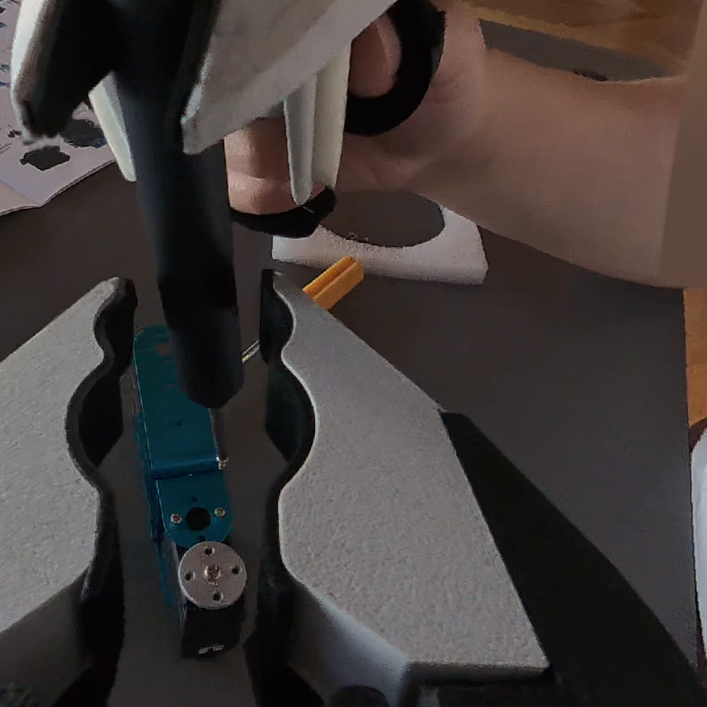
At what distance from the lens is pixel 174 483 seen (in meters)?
0.214

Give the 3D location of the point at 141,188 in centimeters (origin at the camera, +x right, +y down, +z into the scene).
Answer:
(-3.8, -2.9, 11.1)

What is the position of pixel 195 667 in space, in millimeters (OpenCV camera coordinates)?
(-56, 108, 224)

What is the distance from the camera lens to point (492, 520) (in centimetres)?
8.4

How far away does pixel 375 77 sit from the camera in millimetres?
145

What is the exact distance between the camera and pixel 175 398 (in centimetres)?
22.9

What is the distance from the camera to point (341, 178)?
0.234 m

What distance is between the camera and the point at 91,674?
210 mm

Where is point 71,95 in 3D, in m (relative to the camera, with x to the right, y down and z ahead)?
(-0.040, -0.037, 0.088)

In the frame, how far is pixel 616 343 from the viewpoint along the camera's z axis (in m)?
0.384

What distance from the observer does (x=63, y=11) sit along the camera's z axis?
0.278 feet

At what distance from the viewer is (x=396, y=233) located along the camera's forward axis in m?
0.408
